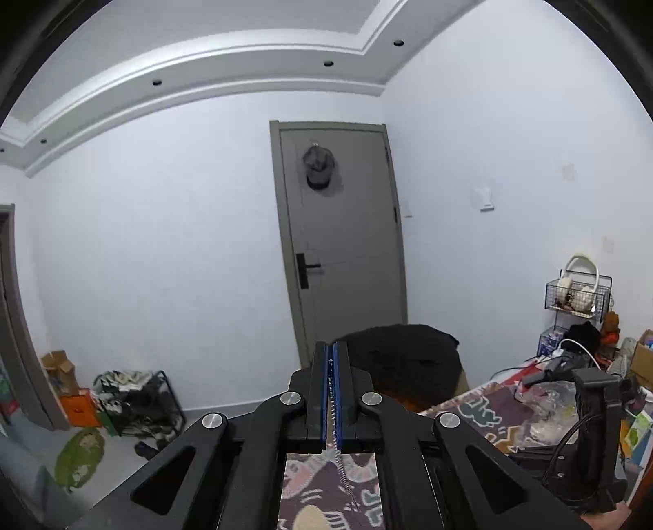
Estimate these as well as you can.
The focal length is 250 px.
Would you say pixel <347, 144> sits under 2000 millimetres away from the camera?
yes
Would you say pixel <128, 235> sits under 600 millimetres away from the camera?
no
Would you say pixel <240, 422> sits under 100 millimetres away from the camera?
yes
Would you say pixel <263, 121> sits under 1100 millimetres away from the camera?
no
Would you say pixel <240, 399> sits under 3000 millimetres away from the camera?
yes
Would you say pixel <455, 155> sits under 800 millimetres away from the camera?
no
